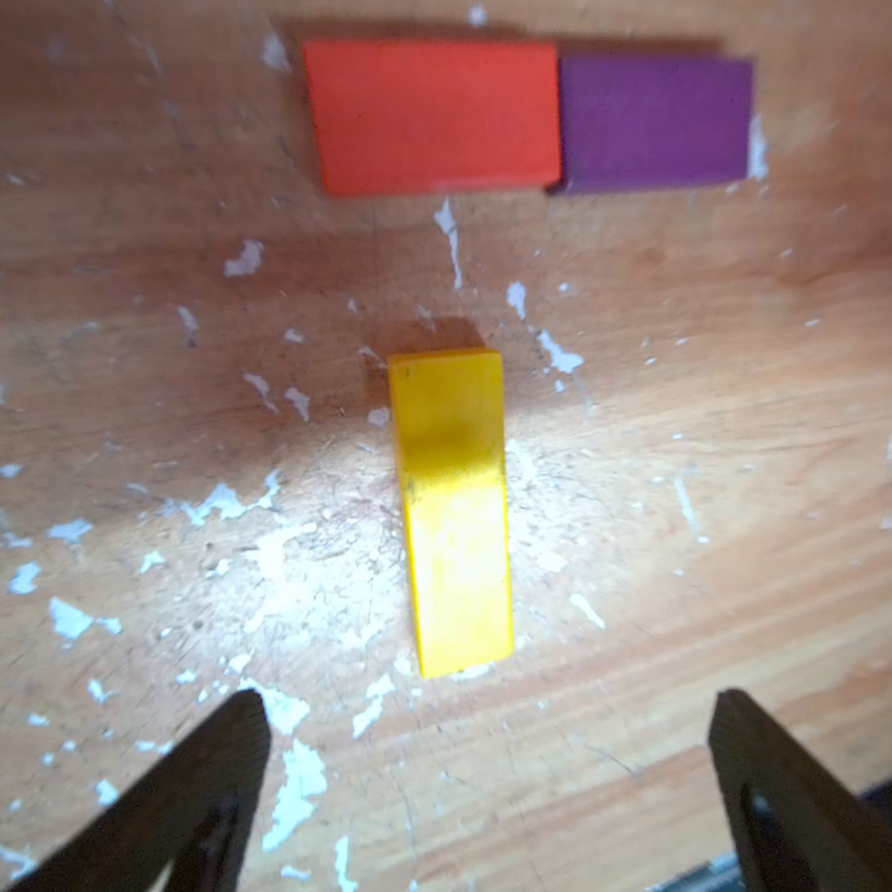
Operator: Quick one: is the yellow block at pixel (453, 511) under 6 cm wide?
A: Yes
B: No
Robot: A
Operator: If you measured from the camera, would the red block at pixel (430, 117) or the yellow block at pixel (453, 511) be closer?
A: the yellow block
B: the red block
Robot: B
Operator: Actual length of the yellow block at pixel (453, 511), please.
A: 19.0 cm
B: 9.1 cm
Robot: B
Operator: What is the distance between the red block at pixel (430, 117) and the purple block at pixel (657, 124), measured point to point?
A: 6.2 cm
B: 3.6 cm
C: 10.6 cm
D: 2.1 cm
Robot: A
